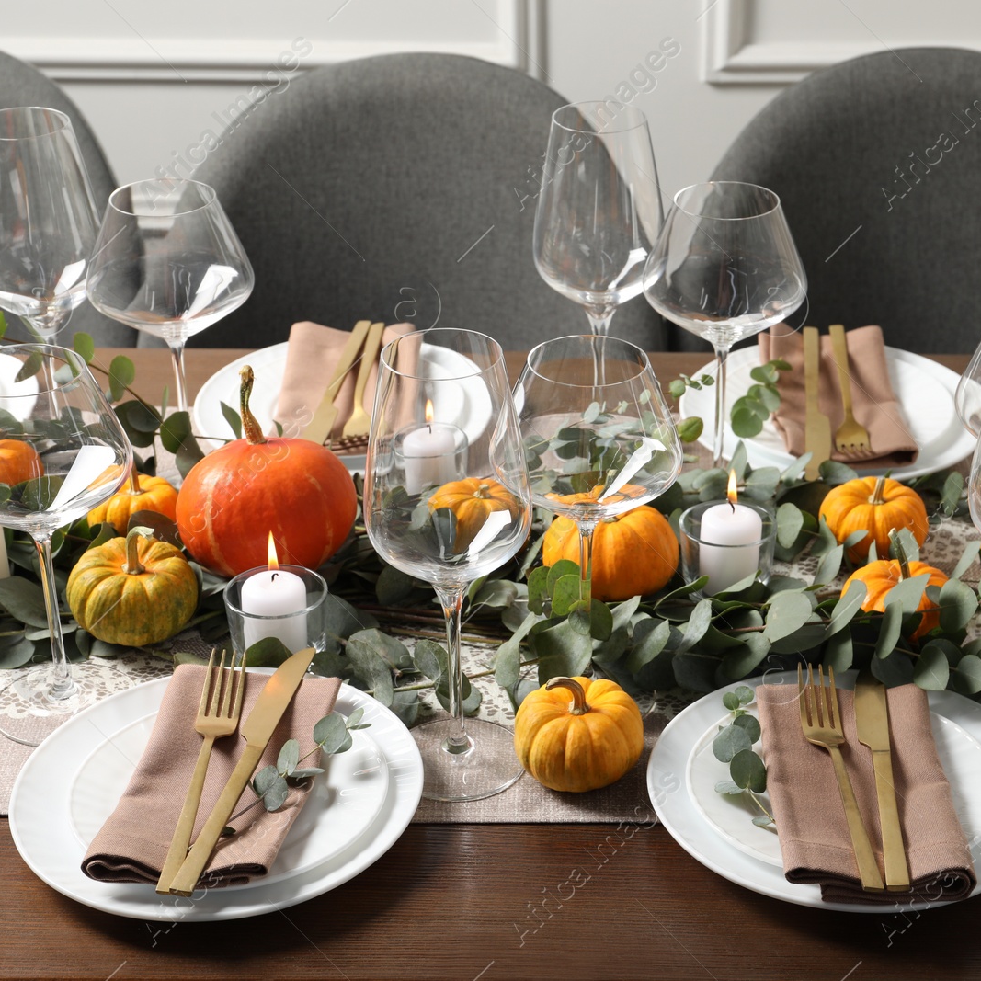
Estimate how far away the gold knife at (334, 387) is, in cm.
130.9
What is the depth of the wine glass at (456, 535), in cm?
81.3
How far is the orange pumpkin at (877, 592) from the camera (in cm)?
99.5
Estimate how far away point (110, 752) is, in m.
0.820
